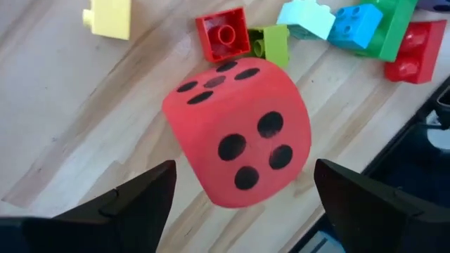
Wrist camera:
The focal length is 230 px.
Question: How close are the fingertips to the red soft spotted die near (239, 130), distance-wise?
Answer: approximately 0.8 inches

